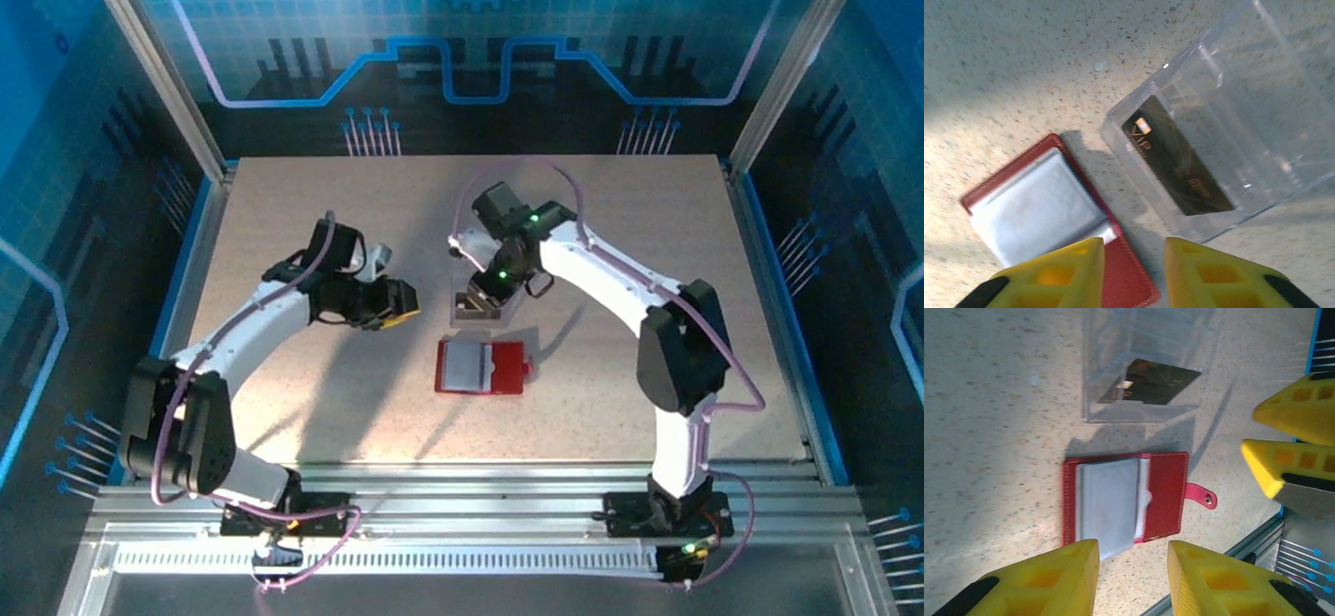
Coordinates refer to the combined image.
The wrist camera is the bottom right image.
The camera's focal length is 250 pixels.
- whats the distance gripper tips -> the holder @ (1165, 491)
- ~19.8 cm
